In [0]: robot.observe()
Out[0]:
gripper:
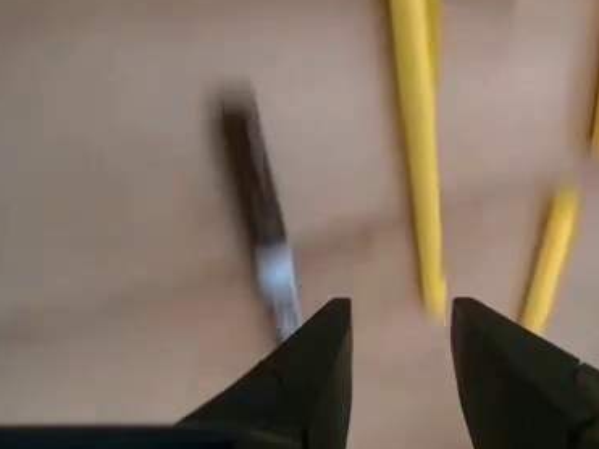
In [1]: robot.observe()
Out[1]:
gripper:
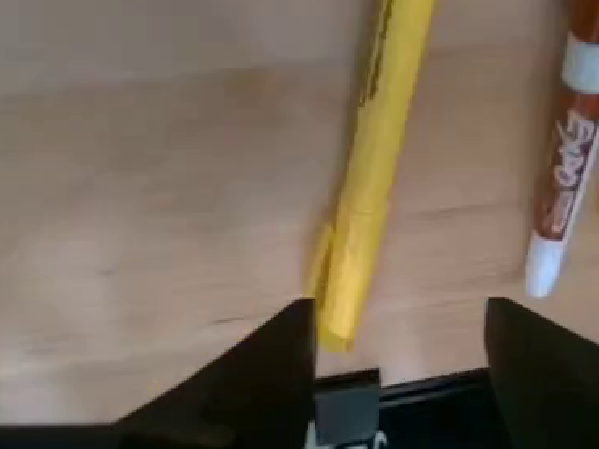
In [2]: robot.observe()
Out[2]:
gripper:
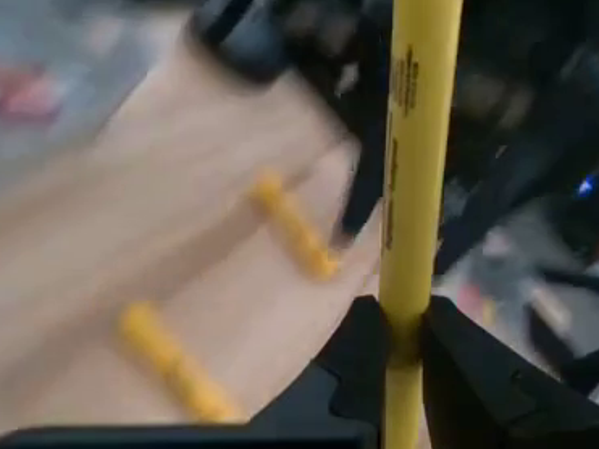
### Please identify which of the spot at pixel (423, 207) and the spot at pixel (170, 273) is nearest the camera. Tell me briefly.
The closer one is the spot at pixel (423, 207).

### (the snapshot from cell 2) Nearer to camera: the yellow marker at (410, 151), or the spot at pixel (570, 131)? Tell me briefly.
The yellow marker at (410, 151) is nearer the lens.

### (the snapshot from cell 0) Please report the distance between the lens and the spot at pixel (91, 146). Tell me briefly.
About 13.5cm from the camera.

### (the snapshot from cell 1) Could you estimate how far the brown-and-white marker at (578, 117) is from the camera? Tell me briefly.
That's 10.7cm.

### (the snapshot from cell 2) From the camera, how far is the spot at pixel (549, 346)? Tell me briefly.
It's about 72.8cm away.

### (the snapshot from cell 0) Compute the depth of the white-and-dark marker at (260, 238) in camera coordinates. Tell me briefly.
Roughly 15.6cm.

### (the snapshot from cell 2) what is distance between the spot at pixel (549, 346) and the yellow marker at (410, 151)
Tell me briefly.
Approximately 75.7cm.

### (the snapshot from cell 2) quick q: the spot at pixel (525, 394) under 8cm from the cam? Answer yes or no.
Yes

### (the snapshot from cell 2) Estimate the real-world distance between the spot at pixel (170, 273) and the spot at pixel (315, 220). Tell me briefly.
Somewhere around 20.1cm.

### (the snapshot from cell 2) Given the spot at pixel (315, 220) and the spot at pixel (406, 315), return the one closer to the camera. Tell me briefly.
The closer one is the spot at pixel (406, 315).

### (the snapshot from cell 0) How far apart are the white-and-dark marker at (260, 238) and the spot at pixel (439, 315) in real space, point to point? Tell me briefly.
Estimated: 9.8cm.

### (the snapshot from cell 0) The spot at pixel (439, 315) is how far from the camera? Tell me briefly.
It's 21.5cm away.

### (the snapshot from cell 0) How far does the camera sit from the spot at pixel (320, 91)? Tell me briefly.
That's 16.2cm.

